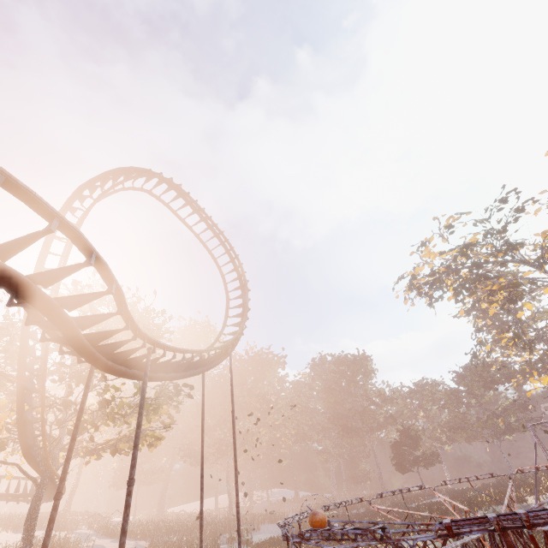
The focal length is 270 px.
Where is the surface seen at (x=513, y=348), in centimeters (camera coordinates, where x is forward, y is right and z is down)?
(4481, 3914, 1225)

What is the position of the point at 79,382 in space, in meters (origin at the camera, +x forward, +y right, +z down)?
(15.53, -11.04, 6.14)

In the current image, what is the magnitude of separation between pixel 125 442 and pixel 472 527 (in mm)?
22441

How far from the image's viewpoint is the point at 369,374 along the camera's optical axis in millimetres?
61781

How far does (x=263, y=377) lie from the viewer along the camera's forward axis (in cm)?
7144

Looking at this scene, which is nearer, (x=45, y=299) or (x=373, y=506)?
(x=45, y=299)

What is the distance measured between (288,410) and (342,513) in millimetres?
28390

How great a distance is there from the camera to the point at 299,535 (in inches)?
188

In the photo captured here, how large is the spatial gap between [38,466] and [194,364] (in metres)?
12.9

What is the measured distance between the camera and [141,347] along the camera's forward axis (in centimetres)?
946

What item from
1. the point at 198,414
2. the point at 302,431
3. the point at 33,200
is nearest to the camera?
the point at 33,200

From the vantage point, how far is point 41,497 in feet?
54.7

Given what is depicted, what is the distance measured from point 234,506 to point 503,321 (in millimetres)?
82008

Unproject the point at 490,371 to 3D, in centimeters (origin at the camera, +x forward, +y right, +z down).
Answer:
(5266, 4155, 1868)

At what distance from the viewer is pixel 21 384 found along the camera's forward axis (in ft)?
47.8

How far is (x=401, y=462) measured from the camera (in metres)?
40.8

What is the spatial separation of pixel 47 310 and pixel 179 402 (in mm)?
18080

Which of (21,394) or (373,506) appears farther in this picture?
(21,394)

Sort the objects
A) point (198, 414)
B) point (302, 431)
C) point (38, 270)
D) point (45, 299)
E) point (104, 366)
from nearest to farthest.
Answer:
point (45, 299) → point (104, 366) → point (38, 270) → point (198, 414) → point (302, 431)

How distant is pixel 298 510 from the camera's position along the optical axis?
193 ft

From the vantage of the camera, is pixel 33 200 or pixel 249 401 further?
pixel 249 401

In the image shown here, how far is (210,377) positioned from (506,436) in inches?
2387

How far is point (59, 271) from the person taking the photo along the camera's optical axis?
5.91m
